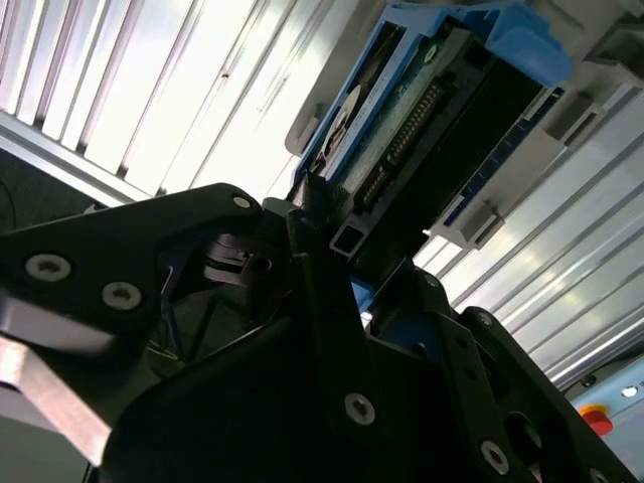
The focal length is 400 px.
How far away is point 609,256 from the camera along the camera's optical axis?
39.7cm

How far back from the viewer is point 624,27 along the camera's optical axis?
291mm

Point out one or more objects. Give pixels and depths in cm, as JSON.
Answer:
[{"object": "disk", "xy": [423, 112], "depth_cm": 10.7}]

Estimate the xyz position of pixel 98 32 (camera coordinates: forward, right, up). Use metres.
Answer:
(0.313, -0.177, 0.164)

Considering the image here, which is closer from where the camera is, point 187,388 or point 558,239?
point 187,388

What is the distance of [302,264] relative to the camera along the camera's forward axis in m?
0.096

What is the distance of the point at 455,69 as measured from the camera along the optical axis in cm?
10.0

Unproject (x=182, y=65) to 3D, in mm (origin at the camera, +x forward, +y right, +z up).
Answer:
(324, -113, 141)

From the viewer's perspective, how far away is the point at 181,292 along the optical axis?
0.103 meters

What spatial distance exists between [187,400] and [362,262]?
0.075m

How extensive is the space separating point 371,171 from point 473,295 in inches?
13.95

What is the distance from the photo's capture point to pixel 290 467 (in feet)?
0.199

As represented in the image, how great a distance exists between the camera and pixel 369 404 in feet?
0.226

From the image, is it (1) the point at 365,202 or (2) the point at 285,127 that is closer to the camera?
(1) the point at 365,202

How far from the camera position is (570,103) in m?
0.315

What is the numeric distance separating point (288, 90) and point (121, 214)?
0.270 meters

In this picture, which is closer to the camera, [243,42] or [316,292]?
[316,292]

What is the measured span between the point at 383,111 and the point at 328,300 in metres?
0.075
